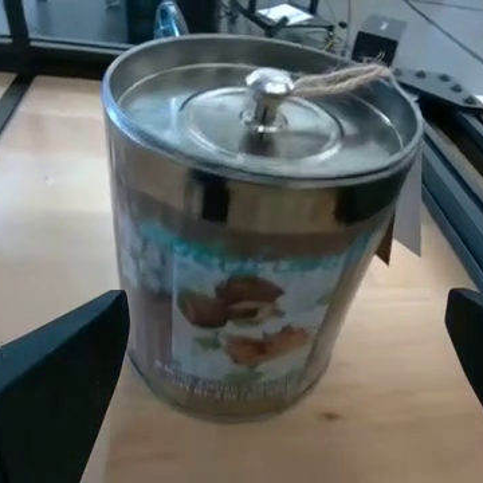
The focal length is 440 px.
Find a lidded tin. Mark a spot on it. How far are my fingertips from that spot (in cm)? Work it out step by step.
Where the fingertips would meet: at (299, 313), depth ≈ 10.9 cm
Lidded tin: at (262, 220), depth ≈ 8.5 cm
Ahead = object depth - fingertip depth = 8.5 - 10.9 = -2.4 cm
Right of the fingertips ≈ -1.0 cm
Down from the fingertips ≈ -2.2 cm
Total distance = √(ahead² + right² + down²) = √((-2.4)² + (-1.0)² + (-2.2)²) = 3.4 cm
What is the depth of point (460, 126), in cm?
29.3
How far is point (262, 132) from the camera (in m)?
0.09
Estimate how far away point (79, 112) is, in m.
0.26
